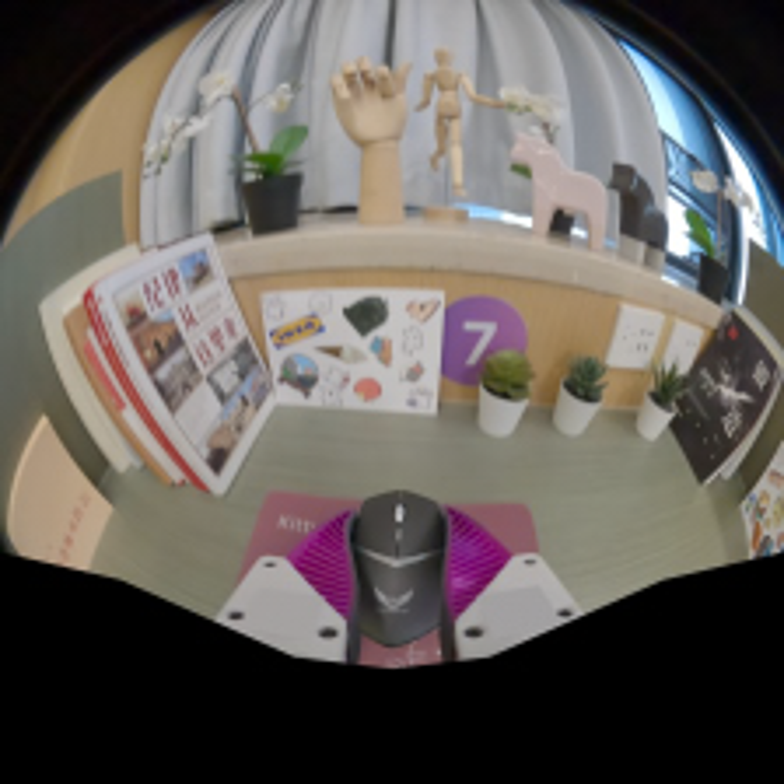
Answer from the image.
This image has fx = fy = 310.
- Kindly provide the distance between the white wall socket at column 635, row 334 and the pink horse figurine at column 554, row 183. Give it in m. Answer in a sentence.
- Between the white wall socket at column 635, row 334 and the pink horse figurine at column 554, row 183, the distance is 0.221 m.
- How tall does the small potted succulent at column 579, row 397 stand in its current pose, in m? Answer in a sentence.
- The small potted succulent at column 579, row 397 stands 0.092 m high.
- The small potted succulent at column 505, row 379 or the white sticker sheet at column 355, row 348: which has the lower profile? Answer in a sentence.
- The one that's less tall is the small potted succulent.
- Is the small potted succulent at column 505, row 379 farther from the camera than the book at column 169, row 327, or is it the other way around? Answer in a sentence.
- Comparing the small potted succulent at column 505, row 379 with the book at column 169, row 327, the object at greater depth is the small potted succulent.
